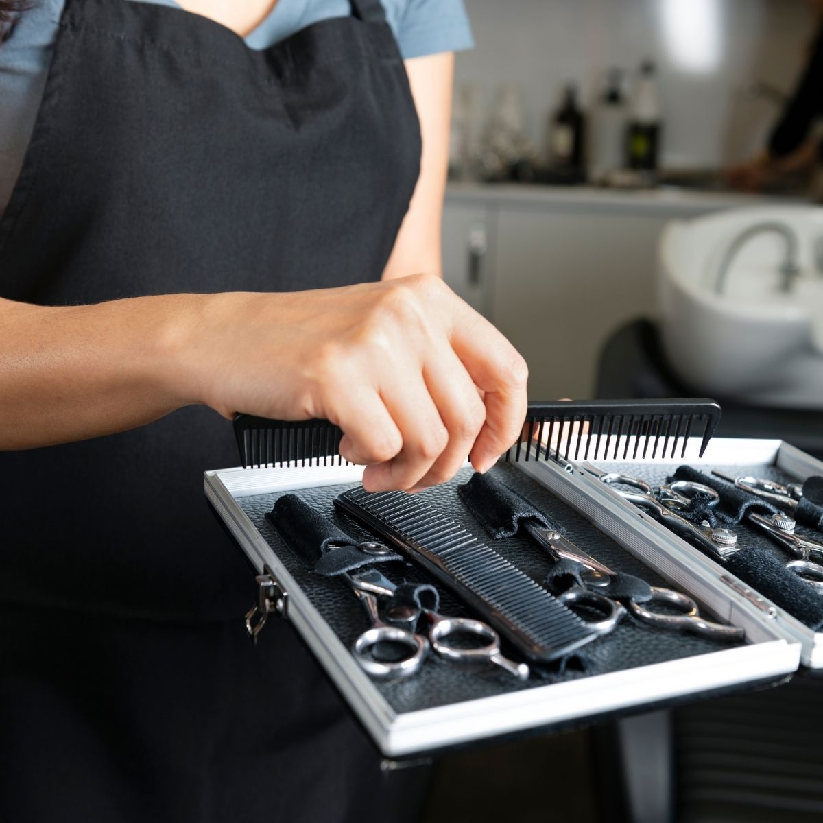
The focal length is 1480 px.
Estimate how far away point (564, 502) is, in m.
0.605
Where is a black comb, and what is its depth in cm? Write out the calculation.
Location: (531, 443)
Edges: (238, 443), (719, 420)
Size in pixels = sqrt((719 - 238)^2 + (443 - 420)^2) = 482 px
True size ≈ 19.5 cm
Depth = focal length * true size / size in pixels = 1480 * 19.5 / 482 = 59.9 cm
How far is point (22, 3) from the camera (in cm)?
62.1
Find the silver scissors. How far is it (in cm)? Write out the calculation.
Location: (618, 608)
Edges: (521, 521), (738, 639)
Size in pixels = sqrt((738 - 521)^2 + (639 - 521)^2) = 247 px
True size ≈ 8.8 cm
Depth = focal length * true size / size in pixels = 1480 * 8.8 / 247 = 52.7 cm
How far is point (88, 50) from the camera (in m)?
0.639
